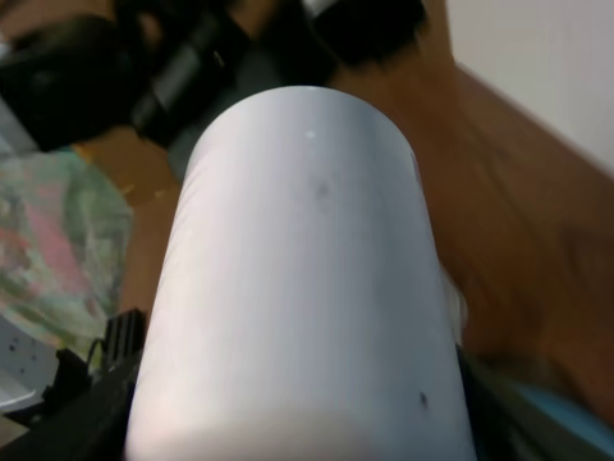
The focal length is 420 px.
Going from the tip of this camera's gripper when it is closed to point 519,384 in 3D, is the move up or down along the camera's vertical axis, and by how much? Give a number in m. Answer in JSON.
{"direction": "down", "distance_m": 0.128}

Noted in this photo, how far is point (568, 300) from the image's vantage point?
0.491 meters

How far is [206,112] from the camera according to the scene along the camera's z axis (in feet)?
0.618

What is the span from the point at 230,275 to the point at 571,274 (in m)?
0.550

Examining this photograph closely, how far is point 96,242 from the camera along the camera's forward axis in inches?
42.01

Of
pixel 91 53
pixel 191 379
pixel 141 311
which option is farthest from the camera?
pixel 141 311

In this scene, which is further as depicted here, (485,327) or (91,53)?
(485,327)

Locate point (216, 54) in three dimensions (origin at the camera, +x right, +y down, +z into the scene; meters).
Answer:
(-0.039, -0.076, 0.177)

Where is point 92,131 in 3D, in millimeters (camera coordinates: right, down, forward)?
(-129, -60, 242)

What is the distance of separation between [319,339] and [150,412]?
0.096 ft

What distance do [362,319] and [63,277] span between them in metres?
1.266

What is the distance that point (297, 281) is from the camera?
0.227ft

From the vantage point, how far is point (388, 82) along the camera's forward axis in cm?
97.8

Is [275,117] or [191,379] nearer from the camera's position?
[191,379]

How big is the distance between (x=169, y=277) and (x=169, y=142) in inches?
5.01

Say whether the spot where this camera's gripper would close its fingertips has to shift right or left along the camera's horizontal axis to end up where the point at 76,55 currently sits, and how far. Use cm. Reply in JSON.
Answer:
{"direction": "left", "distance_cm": 12.1}

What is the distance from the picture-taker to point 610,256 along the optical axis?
1.668ft

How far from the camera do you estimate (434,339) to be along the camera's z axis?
74 mm

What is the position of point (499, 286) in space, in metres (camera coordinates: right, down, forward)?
(0.241, 0.070, 0.531)

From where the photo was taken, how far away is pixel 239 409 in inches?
2.31

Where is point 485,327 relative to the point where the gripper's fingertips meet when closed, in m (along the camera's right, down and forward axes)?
(0.216, 0.080, 0.407)

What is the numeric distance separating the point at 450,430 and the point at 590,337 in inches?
19.13

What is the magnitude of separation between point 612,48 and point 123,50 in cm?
54.9

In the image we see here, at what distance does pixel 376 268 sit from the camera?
0.075 m

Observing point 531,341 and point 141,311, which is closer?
point 531,341

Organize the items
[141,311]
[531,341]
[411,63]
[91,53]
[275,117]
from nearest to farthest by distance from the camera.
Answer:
[275,117] → [91,53] → [531,341] → [141,311] → [411,63]

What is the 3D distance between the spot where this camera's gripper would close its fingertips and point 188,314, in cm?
3.5
